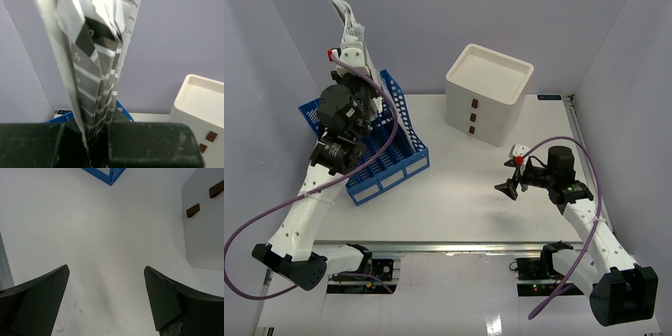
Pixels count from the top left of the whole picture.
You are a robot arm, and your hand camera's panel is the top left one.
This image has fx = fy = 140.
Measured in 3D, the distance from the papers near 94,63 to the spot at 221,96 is 0.614 metres.
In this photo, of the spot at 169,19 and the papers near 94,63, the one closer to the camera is the papers near 94,63.
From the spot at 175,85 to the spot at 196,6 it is 0.330 metres.
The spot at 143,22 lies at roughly 0.489 metres from the camera.
